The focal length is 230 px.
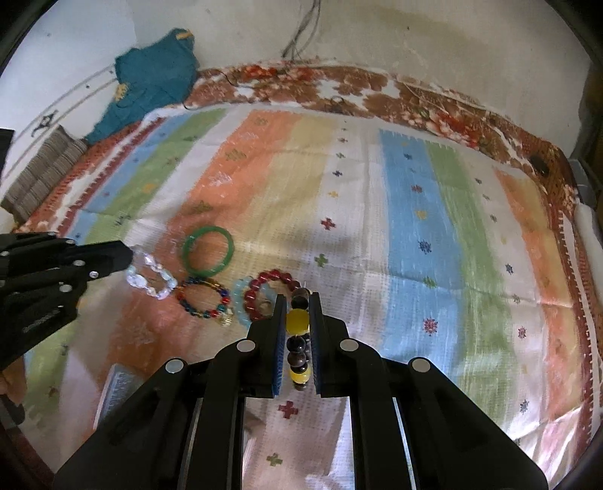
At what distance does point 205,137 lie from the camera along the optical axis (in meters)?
0.442

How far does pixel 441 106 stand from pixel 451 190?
40.8 cm

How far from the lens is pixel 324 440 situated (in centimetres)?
16.1

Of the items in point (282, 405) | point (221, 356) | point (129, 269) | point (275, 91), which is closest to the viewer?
point (221, 356)

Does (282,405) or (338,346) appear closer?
(338,346)

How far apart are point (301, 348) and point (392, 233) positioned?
0.238 meters

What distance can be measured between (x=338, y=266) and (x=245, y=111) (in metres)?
0.478

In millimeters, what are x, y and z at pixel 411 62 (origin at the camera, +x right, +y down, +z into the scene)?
(384, -642, 542)

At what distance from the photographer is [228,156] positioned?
1.308ft

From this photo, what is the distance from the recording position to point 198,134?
45.2cm

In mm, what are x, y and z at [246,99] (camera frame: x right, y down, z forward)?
(-161, -436, 575)

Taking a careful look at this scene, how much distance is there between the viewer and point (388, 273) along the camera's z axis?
0.878 ft

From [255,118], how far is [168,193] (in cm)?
28.1

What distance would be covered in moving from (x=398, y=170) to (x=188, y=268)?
15.19 inches

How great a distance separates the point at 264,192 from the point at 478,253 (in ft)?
1.170

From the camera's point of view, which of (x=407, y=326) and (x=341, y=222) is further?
(x=341, y=222)

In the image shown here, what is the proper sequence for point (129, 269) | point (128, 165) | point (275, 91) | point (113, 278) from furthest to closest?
point (275, 91) > point (128, 165) > point (113, 278) > point (129, 269)

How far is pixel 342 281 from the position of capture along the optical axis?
0.262 meters

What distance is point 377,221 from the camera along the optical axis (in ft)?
1.029

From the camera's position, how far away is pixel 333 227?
1.002 feet

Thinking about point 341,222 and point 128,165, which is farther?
point 128,165

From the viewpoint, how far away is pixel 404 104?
547 millimetres

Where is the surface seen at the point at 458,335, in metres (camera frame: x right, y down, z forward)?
(0.192, 0.108, 0.220)
